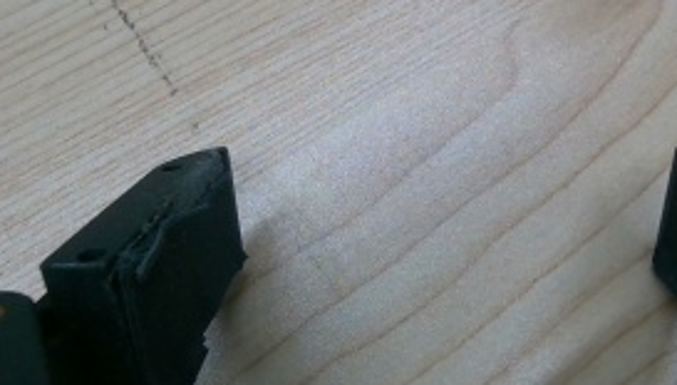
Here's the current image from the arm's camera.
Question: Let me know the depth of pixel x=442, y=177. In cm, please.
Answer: 11.1 centimeters.

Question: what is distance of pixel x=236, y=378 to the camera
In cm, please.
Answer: 10.1 centimeters.

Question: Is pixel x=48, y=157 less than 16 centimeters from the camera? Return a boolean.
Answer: True

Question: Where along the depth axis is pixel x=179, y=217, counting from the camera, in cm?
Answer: 7.9 centimeters.

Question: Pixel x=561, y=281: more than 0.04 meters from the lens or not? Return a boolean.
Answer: True

